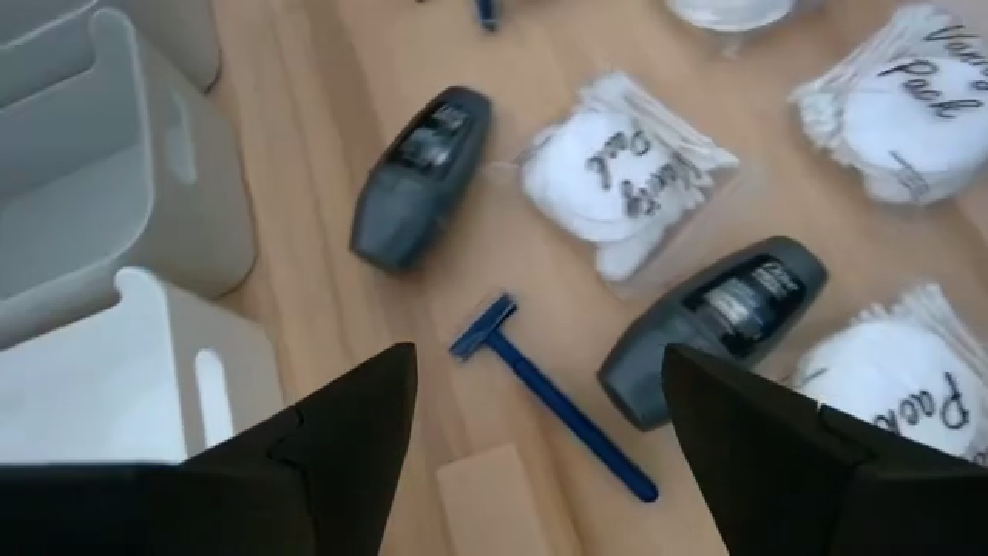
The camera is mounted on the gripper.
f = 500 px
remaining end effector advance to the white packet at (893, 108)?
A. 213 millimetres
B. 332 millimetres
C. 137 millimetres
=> C
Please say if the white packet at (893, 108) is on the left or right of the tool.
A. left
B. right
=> B
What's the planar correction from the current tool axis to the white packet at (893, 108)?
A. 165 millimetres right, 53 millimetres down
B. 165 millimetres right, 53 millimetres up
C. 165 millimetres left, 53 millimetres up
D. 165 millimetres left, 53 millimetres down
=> B
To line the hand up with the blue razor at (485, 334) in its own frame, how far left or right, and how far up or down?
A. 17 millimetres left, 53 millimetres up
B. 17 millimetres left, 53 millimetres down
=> B
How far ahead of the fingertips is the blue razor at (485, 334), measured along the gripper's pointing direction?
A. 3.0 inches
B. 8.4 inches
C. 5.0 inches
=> C
